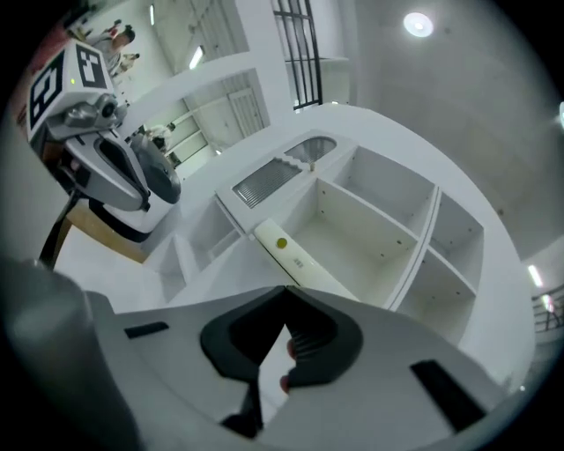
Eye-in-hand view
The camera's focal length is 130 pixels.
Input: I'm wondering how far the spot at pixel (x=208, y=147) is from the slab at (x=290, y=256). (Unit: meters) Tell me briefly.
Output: Approximately 7.295 meters.
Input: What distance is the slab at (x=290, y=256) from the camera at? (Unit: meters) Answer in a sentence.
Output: It's 0.300 meters away.
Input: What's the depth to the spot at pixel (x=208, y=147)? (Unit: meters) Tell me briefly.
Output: Roughly 5.421 meters.
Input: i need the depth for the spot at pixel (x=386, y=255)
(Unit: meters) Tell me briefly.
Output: Roughly 0.411 meters.
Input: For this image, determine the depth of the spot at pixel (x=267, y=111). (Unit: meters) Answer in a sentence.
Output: It's 1.500 meters away.
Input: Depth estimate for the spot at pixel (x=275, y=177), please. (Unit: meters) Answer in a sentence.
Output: It's about 0.494 meters away.
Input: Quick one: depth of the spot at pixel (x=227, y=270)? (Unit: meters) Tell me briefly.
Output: Maybe 0.423 meters.
